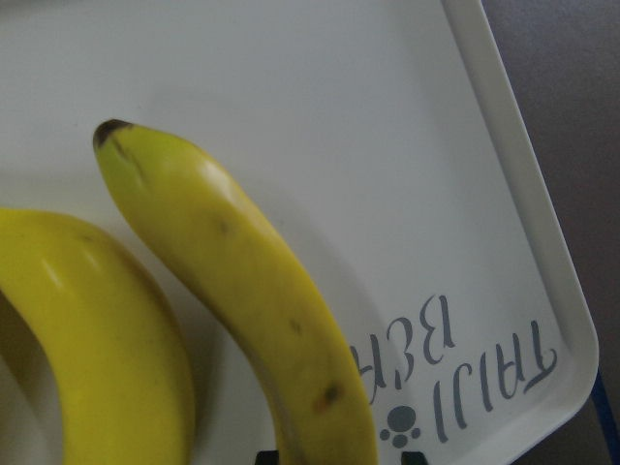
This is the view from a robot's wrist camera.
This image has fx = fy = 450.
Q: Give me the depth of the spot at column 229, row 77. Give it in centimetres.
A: 18.2 centimetres
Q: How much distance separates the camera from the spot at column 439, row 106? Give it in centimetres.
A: 21.1 centimetres
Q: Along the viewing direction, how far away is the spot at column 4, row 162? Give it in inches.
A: 6.2 inches
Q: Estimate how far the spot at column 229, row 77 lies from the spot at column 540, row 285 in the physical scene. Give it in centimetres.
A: 18.1 centimetres
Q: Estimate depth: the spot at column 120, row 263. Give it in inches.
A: 5.6 inches
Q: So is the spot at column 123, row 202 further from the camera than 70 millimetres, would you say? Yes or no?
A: Yes
